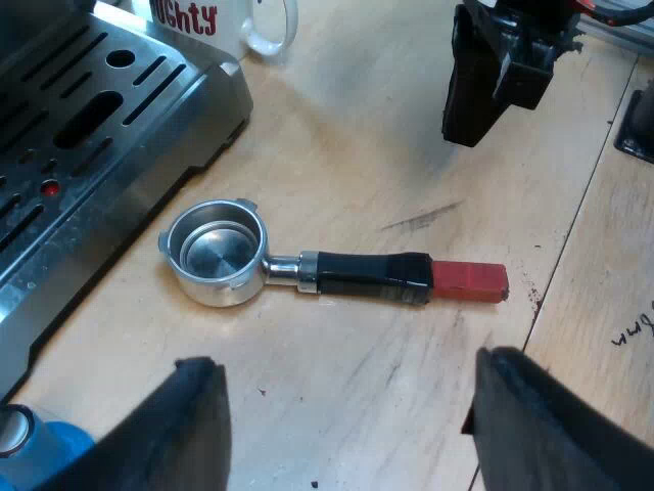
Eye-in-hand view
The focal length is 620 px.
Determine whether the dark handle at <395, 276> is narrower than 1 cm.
Nope.
